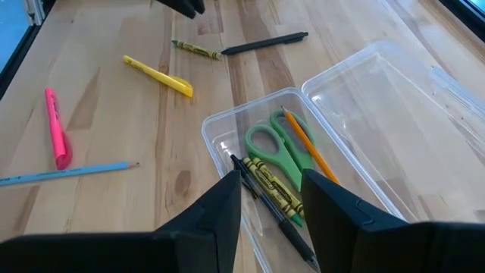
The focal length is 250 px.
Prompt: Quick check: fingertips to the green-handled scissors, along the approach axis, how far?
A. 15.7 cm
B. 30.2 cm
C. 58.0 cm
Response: A. 15.7 cm

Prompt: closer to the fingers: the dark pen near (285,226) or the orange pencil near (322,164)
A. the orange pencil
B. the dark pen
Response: B. the dark pen

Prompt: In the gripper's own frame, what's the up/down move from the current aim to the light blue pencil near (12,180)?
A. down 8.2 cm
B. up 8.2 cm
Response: A. down 8.2 cm

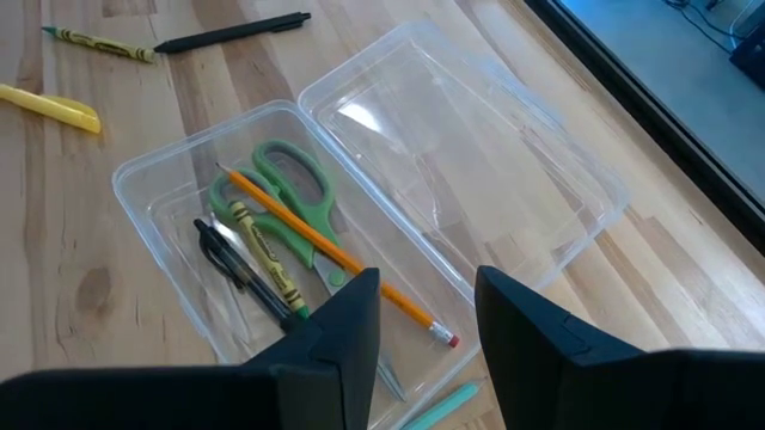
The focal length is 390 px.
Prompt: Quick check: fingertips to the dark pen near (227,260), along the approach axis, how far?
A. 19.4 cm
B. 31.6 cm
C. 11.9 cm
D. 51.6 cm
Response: C. 11.9 cm

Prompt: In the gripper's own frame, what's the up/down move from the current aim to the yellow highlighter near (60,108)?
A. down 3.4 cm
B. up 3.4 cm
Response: B. up 3.4 cm

